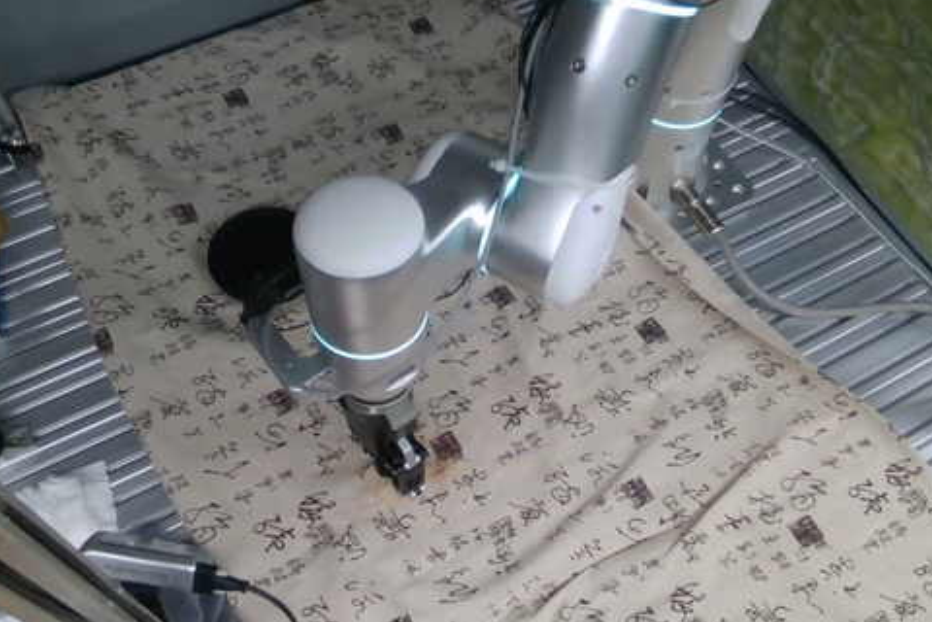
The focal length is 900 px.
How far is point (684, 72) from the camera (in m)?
1.00
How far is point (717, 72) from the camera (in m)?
1.00
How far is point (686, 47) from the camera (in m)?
0.98
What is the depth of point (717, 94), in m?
1.04
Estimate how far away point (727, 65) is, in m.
1.00
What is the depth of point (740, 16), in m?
0.92
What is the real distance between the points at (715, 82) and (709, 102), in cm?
3.3
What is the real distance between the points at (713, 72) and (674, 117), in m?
0.08
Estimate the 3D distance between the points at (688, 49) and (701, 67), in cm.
2.8
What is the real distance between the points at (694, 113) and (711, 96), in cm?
2.9
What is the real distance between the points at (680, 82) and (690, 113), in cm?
5.3
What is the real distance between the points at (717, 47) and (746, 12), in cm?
5.9
